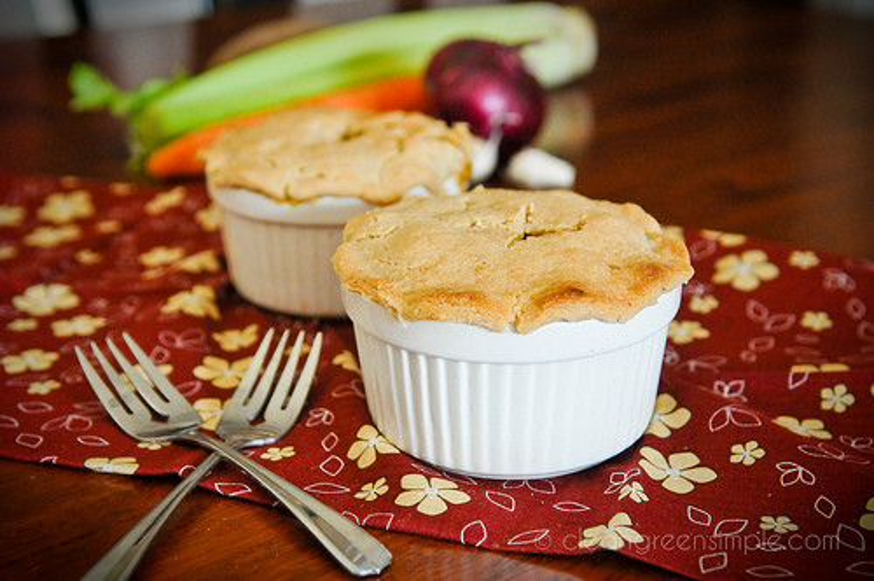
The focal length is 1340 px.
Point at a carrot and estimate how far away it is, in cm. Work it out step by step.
Position in the image: (352, 97)
Endpoints: (145, 163), (422, 83)
Span in the image = √((422 − 145)² + (163 − 83)²) = 288 px
Actual span ≈ 14.9 cm
Distance from the camera = focal length × actual span ÷ span in the image = 1340 × 14.9 ÷ 288 = 69.3 cm
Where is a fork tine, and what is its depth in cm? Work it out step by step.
Position in the image: (301, 384)
Endpoints: (270, 419), (317, 333)
Span in the image = √((317 − 270)² + (419 − 333)²) = 98 px
Actual span ≈ 3.2 cm
Distance from the camera = focal length × actual span ÷ span in the image = 1340 × 3.2 ÷ 98 = 43.8 cm
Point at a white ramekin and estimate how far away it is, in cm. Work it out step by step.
Position in the image: (511, 389)
Endpoints: (364, 385), (654, 389)
Span in the image = √((654 − 364)² + (389 − 385)²) = 290 px
Actual span ≈ 8.6 cm
Distance from the camera = focal length × actual span ÷ span in the image = 1340 × 8.6 ÷ 290 = 39.7 cm
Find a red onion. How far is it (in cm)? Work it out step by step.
Position in the image: (488, 91)
Endpoints: (434, 55), (539, 128)
Span in the image = √((539 − 434)² + (128 − 55)²) = 128 px
Actual span ≈ 6.0 cm
Distance from the camera = focal length × actual span ÷ span in the image = 1340 × 6.0 ÷ 128 = 62.8 cm
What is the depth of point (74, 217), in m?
0.619
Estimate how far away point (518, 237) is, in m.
0.425
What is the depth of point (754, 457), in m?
0.411
